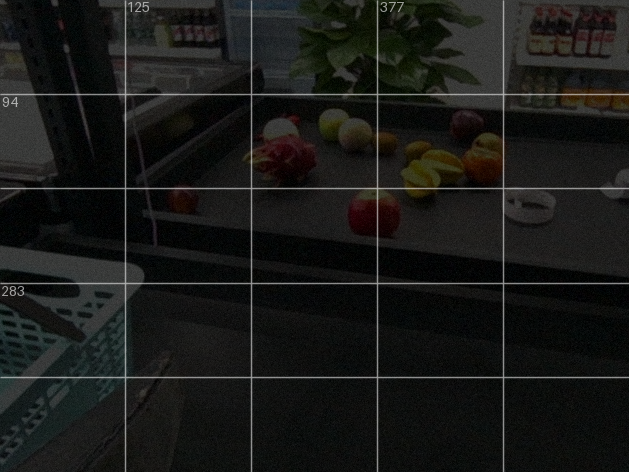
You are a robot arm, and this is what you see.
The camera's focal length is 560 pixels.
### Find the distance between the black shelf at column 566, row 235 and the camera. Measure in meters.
0.977 meters

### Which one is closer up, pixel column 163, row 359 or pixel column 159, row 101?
pixel column 163, row 359

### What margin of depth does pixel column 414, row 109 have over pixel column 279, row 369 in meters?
0.724 meters

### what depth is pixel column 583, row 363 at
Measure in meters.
0.698 meters

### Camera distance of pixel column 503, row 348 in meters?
0.731 meters

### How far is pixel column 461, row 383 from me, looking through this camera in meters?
0.683 meters

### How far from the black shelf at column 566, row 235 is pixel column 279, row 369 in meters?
0.582 meters

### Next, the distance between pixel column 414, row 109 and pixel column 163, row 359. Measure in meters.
1.423 meters

